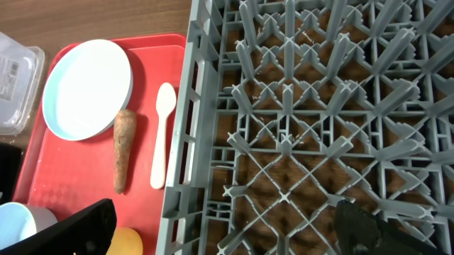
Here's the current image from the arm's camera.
**Question:** Is the gripper more to the left than the red tray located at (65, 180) is? Yes or no?
**Answer:** no

**Question:** Is the round plate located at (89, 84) on the gripper's right or left side?
**Answer:** left

**Question:** If the end effector travels 0.2m straight along where it's pointed, does it stop short of the round plate? Yes or no?
**Answer:** yes

**Question:** how far do the fingers have to go forward to get to the red tray
Give it in m. Leave out the unit.
**Answer:** 0.232

